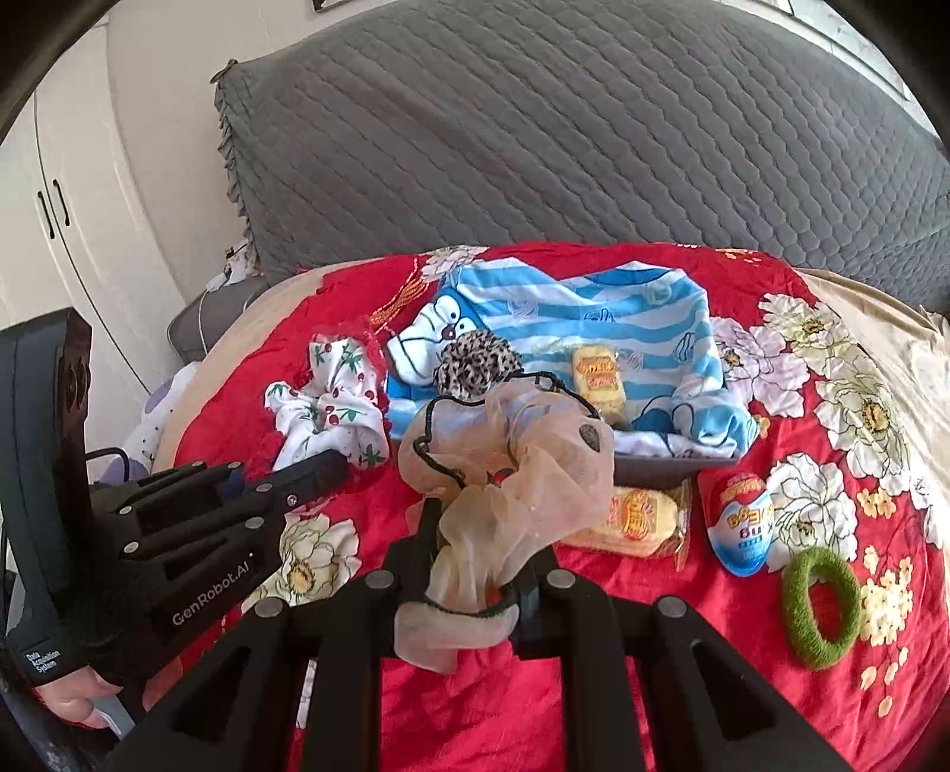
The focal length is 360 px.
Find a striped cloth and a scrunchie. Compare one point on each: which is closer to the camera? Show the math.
Striped cloth: pixel (648, 312), depth ≈ 35.0 cm
Scrunchie: pixel (480, 360), depth ≈ 30.0 cm
Comparison: 30.0 < 35.0
Closer: scrunchie
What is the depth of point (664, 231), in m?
0.529
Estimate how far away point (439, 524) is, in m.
0.096
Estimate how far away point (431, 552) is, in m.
0.086
